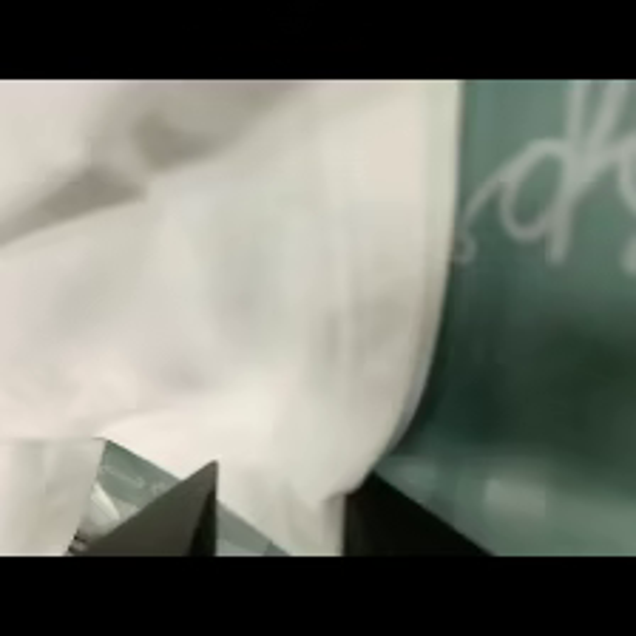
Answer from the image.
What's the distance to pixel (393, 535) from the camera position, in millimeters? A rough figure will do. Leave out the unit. 146
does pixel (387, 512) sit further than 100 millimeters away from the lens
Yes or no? Yes
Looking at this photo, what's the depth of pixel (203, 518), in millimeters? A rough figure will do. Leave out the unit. 163
